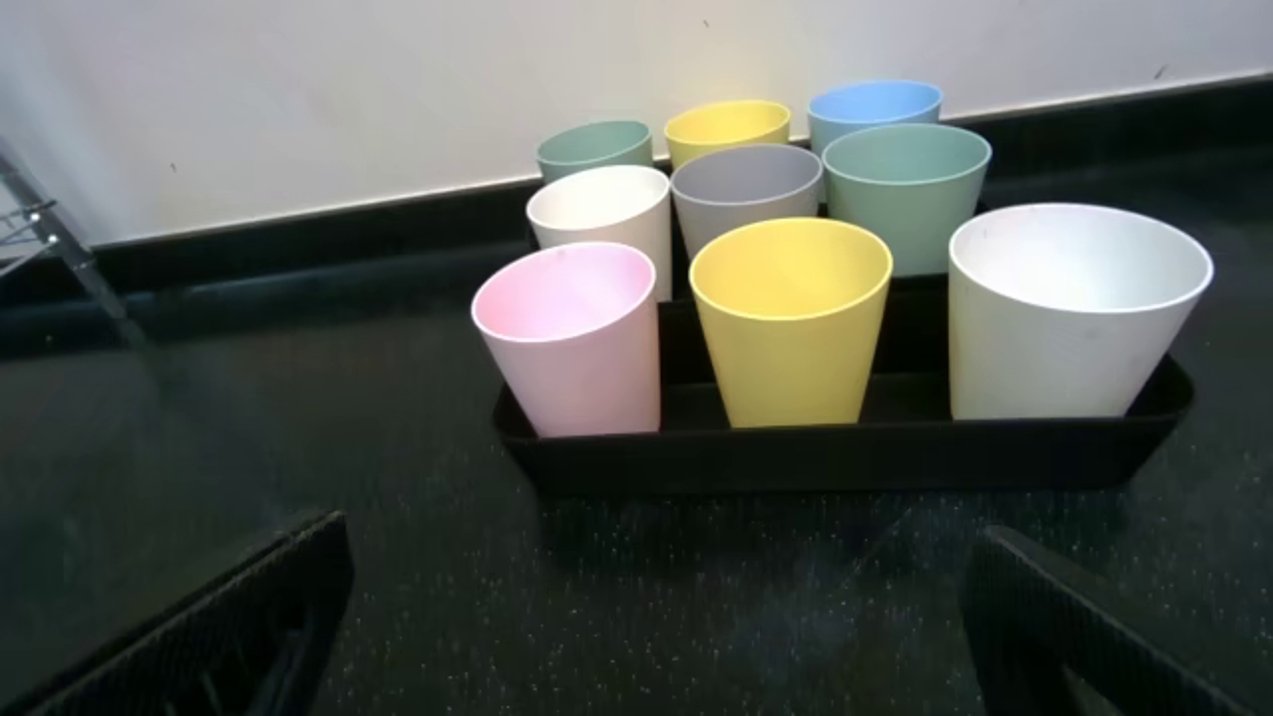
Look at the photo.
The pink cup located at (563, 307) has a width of 71 mm.
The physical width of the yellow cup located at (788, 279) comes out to 65 mm.
